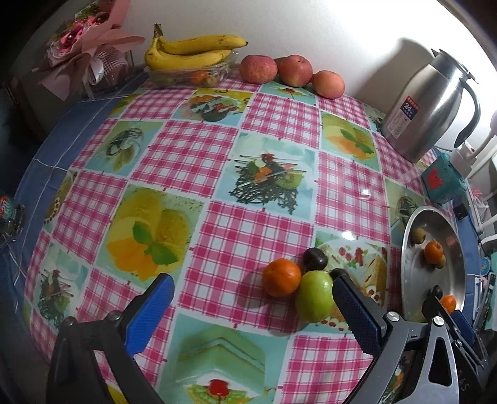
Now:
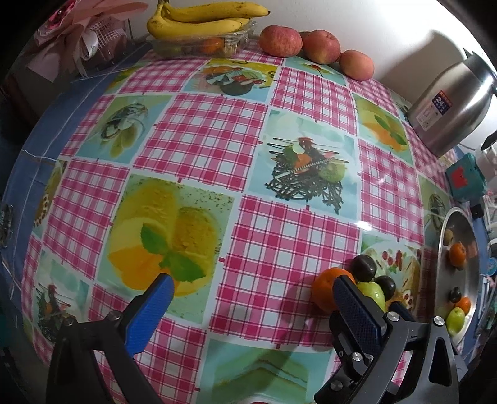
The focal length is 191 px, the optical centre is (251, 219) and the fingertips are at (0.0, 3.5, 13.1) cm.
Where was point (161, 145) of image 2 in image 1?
[152, 163]
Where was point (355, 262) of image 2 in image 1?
[306, 254]
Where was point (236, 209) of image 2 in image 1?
[205, 211]
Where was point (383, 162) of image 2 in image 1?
[344, 170]
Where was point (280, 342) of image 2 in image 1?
[237, 321]
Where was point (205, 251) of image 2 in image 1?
[179, 242]
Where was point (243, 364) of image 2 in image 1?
[204, 339]
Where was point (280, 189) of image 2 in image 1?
[241, 195]
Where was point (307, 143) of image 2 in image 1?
[269, 158]
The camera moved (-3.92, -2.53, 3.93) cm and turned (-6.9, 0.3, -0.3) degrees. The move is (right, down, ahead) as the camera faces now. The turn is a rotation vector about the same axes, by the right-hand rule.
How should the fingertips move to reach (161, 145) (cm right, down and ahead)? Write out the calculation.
In image 1: (152, 163)
Lens distortion: too large to triangulate
Depth by eye ≈ 17.5 cm
Right of the camera ≈ -9.6 cm
Down from the camera ≈ -7.8 cm
Offset = (right, down, depth) - fingertips = (-9.6, -7.8, 17.5) - (0.0, 3.5, 13.1) = (-9.6, -11.3, 4.4) cm
If I closed now, would that point be between the fingertips? no
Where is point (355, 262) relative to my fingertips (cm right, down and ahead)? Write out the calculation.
In image 1: (306, 254)
Lens distortion: too large to triangulate
Depth by eye ≈ 14.9 cm
Right of the camera ≈ 9.2 cm
Down from the camera ≈ 3.8 cm
Offset = (right, down, depth) - fingertips = (9.2, 3.8, 14.9) - (0.0, 3.5, 13.1) = (9.2, 0.3, 1.8) cm
If I closed now, would that point be between the fingertips? no
